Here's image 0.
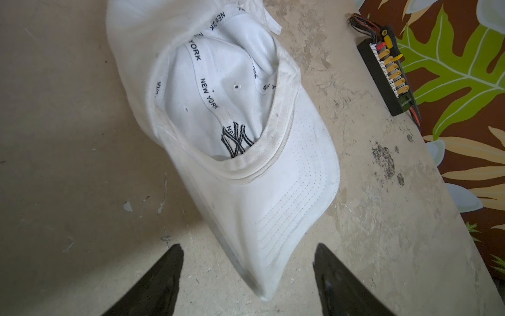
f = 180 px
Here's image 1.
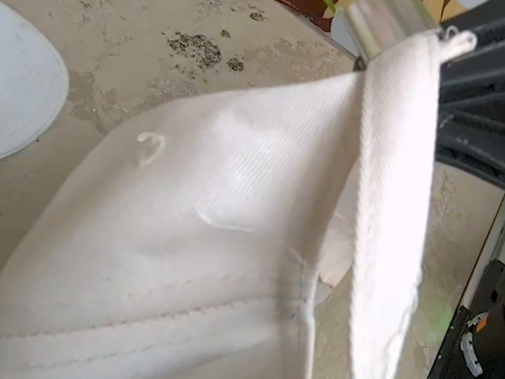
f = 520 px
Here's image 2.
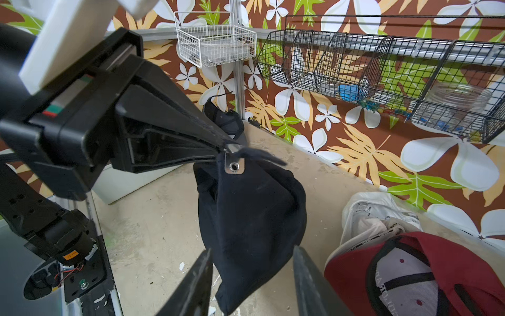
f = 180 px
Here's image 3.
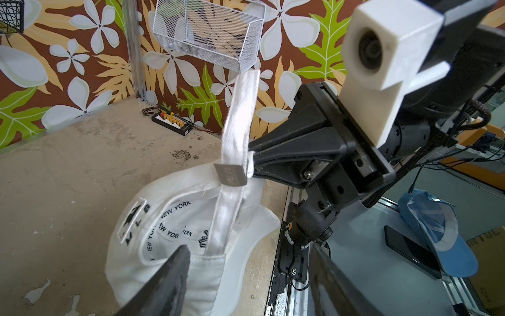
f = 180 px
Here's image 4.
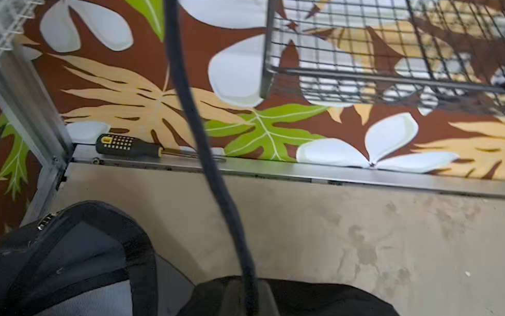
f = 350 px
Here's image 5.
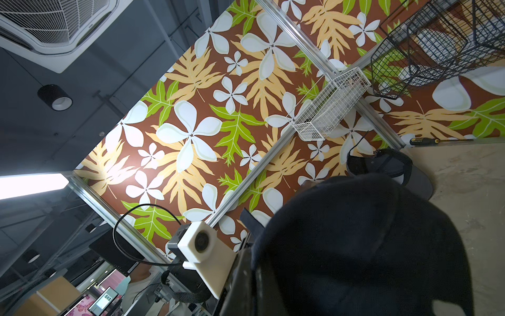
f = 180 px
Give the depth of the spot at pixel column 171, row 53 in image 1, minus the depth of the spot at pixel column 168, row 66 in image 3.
-116 mm
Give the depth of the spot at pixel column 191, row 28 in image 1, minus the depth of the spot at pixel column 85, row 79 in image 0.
468 mm
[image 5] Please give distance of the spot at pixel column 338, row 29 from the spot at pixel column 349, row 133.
394 mm
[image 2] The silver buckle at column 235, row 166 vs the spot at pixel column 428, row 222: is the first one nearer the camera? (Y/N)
Y
